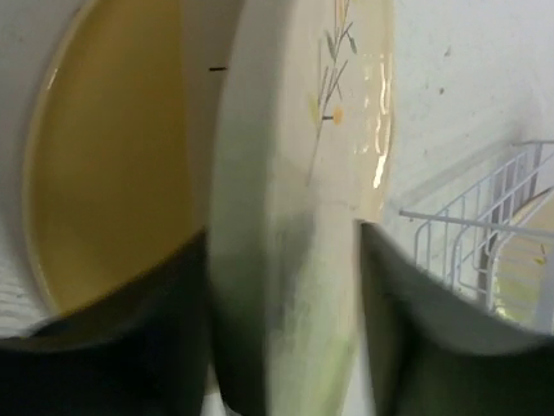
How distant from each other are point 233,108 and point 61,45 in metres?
0.087

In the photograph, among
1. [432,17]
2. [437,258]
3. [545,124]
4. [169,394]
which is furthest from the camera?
[545,124]

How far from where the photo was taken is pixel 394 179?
1.097 ft

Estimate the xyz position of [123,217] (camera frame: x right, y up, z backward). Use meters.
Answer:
(-0.055, -0.003, -0.184)

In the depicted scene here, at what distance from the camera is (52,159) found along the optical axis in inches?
6.36

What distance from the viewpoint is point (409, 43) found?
307mm

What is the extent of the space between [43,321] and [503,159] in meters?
0.446

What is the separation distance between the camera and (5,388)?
0.049 m

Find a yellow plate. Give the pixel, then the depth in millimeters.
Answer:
(115, 171), 178 millimeters

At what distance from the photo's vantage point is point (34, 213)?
0.162m

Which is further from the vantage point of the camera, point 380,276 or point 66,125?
point 66,125

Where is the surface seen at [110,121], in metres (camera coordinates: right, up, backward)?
(-0.056, 0.029, -0.171)

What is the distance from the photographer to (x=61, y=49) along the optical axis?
0.516 ft

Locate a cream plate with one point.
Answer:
(308,159)

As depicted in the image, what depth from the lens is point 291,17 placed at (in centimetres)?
10.0

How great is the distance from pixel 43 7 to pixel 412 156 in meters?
0.257

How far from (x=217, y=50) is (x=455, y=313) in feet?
0.482

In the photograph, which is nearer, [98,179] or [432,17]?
[98,179]

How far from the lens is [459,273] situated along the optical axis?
0.468 meters
